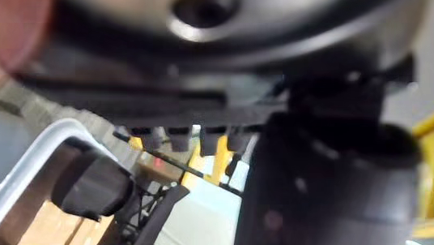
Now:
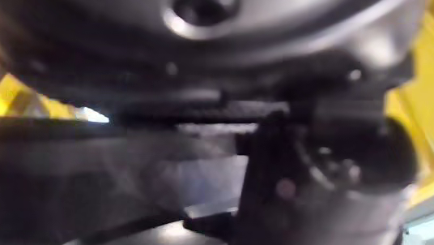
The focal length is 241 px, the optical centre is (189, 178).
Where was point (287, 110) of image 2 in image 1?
on the gripper
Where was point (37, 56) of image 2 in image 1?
on the gripper
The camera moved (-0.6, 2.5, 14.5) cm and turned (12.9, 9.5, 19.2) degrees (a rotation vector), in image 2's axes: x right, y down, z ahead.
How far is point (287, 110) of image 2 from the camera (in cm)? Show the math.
Match in image 1: it moves with the camera, so can't triangulate
Depth by eye ≈ 5.5 cm
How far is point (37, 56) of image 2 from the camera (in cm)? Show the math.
Match in image 1: it moves with the camera, so can't triangulate
Depth by eye ≈ 4.9 cm
